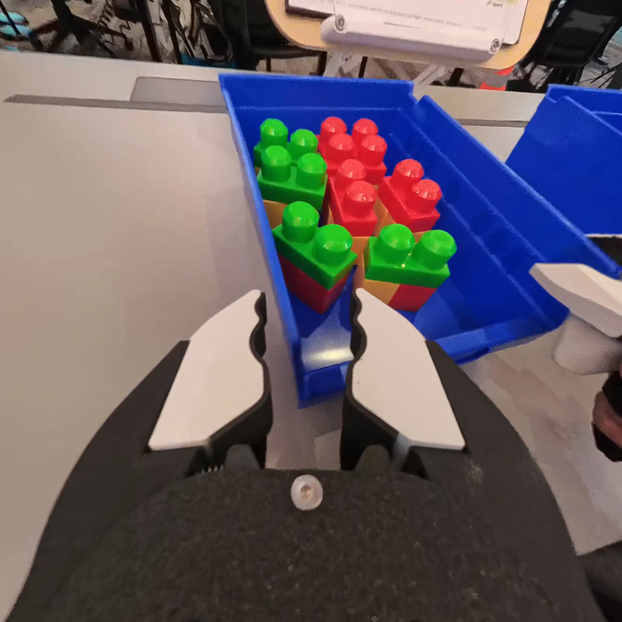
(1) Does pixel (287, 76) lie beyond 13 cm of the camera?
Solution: Yes
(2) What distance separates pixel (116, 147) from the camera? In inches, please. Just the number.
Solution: 13.0
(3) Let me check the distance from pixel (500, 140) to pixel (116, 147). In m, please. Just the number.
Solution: 0.625
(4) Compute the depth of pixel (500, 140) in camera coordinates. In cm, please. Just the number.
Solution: 48.2
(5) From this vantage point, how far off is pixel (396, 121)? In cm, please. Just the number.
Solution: 31.0
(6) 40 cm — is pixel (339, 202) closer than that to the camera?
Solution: Yes
